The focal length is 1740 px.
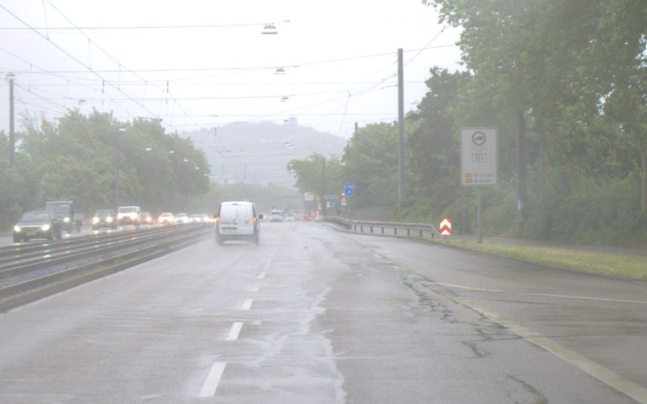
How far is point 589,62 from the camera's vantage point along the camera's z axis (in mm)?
54465

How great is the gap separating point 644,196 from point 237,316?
46.2 metres

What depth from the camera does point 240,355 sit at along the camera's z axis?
17407 millimetres

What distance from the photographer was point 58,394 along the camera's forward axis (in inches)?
546

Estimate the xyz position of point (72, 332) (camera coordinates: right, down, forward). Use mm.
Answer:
(-2878, 1492, 20024)

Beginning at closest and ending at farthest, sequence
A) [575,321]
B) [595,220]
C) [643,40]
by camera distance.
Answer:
[575,321] < [643,40] < [595,220]

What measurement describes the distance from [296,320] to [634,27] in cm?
3229

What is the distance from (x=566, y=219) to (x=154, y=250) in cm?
3294

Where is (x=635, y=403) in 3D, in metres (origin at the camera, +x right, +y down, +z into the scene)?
(2.41, 1.55, 13.41)

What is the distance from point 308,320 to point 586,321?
3.63m

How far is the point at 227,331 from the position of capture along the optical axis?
20.5m

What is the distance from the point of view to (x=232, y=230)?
70.0 meters

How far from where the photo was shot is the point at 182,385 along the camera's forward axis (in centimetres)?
1451

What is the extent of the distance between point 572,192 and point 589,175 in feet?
3.90

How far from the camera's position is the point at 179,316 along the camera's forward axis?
23371 mm

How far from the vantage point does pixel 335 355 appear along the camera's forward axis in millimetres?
17583

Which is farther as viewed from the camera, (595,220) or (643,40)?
(595,220)

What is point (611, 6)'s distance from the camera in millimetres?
53996

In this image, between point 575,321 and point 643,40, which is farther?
point 643,40

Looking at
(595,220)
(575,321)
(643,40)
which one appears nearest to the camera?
(575,321)

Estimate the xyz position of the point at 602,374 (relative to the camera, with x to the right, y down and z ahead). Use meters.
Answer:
(2.53, 1.55, 15.72)

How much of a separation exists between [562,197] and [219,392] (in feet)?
211
